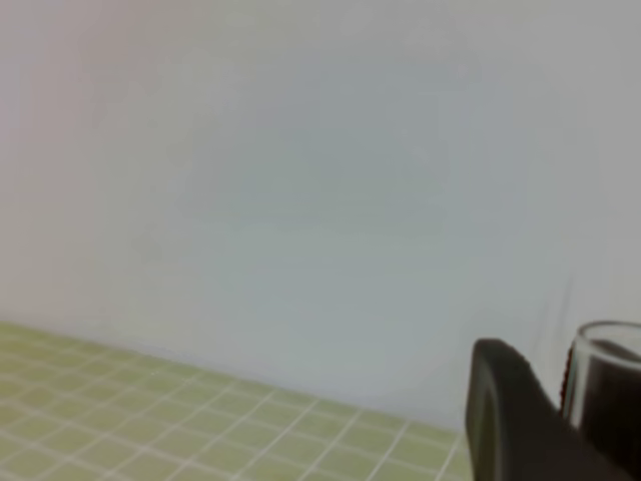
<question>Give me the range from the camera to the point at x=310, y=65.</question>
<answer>Around 52.9 cm.</answer>
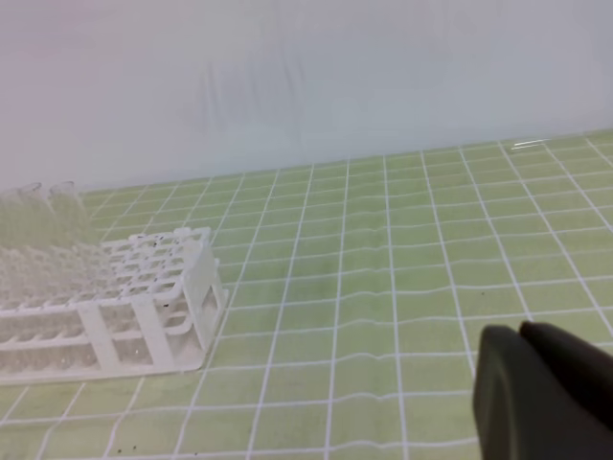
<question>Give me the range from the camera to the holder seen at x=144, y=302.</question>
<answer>Around 39.5 cm.</answer>
